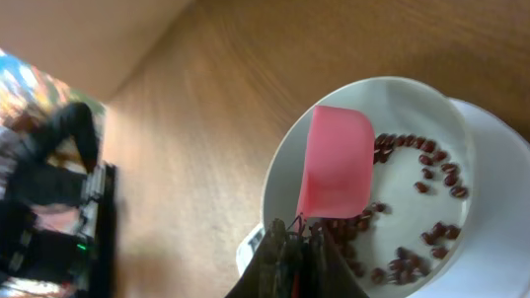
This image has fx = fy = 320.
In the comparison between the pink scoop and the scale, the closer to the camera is the pink scoop.
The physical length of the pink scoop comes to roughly 38 mm.
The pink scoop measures 24 mm across.
